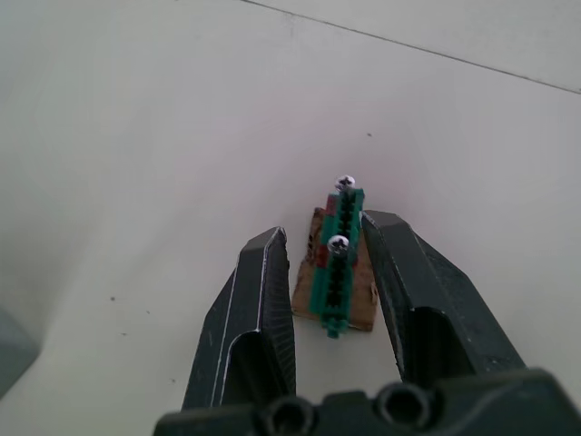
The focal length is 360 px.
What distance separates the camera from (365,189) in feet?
0.45

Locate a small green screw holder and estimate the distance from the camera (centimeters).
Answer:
[338, 258], 11.1 centimeters

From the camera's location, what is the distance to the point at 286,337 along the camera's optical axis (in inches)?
2.95

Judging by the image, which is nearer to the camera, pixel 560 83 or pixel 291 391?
pixel 291 391

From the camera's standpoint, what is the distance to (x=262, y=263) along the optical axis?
2.98 inches

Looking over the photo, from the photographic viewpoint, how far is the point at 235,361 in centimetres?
6.1

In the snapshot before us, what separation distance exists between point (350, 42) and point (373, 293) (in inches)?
5.14

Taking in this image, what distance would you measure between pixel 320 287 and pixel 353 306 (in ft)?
0.04

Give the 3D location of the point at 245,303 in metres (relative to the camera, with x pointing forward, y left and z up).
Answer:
(0.067, 0.009, -0.017)

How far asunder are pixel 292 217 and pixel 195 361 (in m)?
0.08

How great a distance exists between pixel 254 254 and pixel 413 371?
1.55 inches

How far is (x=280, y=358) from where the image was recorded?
0.07 meters

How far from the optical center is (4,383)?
0.11 metres

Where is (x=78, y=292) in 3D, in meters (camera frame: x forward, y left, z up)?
(0.123, 0.074, -0.027)

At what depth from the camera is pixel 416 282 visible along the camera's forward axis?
2.54 inches

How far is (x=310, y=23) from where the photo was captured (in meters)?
0.19

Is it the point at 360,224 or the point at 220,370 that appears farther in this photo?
the point at 360,224

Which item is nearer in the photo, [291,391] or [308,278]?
[291,391]
